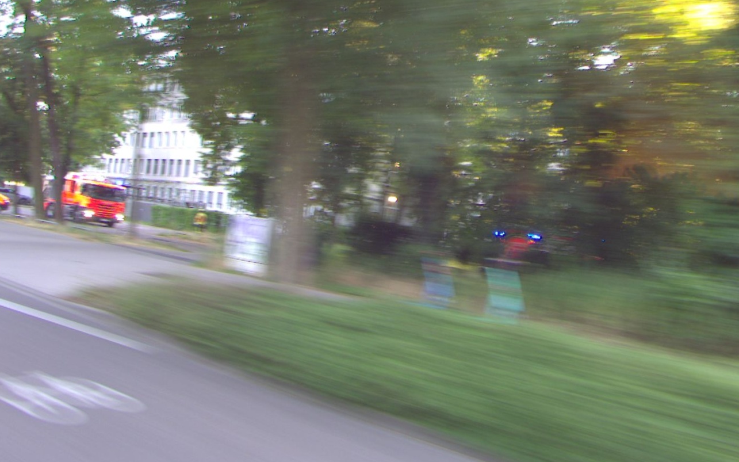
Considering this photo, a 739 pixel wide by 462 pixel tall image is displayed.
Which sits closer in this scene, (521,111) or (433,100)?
(521,111)

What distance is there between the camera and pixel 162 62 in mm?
8422

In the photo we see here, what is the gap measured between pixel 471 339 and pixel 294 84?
3833 millimetres

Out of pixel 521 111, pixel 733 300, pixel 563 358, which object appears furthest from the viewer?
pixel 733 300

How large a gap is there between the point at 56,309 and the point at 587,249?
14028 millimetres

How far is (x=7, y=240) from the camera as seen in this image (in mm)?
16829

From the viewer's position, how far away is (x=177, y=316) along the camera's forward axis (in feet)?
22.1

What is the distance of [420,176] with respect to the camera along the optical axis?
12.8 meters

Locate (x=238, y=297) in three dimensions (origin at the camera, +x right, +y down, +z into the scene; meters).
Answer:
(-1.56, 0.77, 6.82)

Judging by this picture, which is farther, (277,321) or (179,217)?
(179,217)

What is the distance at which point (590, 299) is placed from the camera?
10.5 meters

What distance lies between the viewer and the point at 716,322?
858cm

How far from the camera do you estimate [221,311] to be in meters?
6.82

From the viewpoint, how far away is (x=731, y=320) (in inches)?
336

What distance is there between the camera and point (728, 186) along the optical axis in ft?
34.0

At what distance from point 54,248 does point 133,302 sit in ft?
34.4

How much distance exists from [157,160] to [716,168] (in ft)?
221

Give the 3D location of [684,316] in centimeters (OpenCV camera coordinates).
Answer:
(495, 130, 873)

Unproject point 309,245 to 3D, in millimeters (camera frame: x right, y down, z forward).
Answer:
(-1437, 340, 13687)

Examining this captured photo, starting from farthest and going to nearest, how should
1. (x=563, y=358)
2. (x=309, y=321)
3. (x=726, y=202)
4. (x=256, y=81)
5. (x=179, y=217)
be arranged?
(x=179, y=217), (x=726, y=202), (x=256, y=81), (x=309, y=321), (x=563, y=358)

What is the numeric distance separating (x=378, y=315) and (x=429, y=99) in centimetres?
232

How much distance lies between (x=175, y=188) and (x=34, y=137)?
39244 millimetres

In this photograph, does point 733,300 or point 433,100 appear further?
point 733,300
